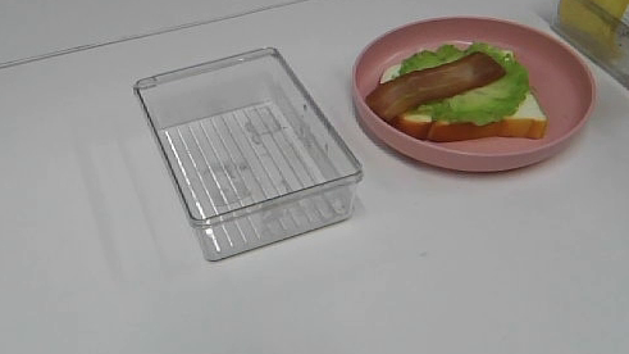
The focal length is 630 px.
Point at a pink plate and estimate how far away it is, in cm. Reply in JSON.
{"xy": [563, 85], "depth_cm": 57.7}
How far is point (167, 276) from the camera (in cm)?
46.8
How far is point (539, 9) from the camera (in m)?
0.698
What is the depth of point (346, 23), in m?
0.692
